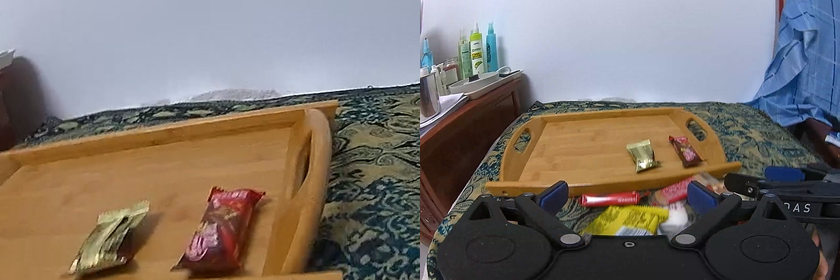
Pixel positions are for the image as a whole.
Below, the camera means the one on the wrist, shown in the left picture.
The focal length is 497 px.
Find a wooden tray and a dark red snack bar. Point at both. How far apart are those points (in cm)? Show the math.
Wooden tray: at (19, 221), depth ≈ 38.4 cm
Dark red snack bar: at (220, 229), depth ≈ 27.2 cm
Gap in the image plane ≈ 16.7 cm
Depth gap = 38.4 - 27.2 = 11.2 cm
Distance = √(gap in the image plane² + depth gap²) = √(16.7² + 11.2²) = 20.1 cm
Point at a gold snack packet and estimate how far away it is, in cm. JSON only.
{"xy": [110, 239], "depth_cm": 29.5}
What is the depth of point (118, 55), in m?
0.711
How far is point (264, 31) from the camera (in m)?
0.640
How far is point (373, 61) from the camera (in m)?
0.618
